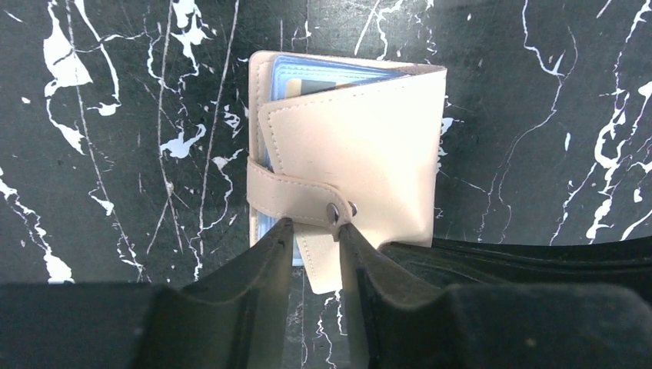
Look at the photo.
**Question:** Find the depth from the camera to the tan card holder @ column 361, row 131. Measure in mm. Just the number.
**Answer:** 129

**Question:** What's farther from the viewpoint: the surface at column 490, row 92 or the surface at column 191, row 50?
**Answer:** surface at column 490, row 92

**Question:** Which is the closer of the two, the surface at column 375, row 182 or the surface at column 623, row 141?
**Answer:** surface at column 375, row 182

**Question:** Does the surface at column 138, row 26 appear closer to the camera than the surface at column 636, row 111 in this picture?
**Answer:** yes

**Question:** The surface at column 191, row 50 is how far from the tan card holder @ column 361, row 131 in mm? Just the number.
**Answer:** 71

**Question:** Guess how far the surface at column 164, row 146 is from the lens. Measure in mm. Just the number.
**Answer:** 141

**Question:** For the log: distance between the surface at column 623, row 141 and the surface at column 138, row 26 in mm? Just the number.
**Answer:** 228

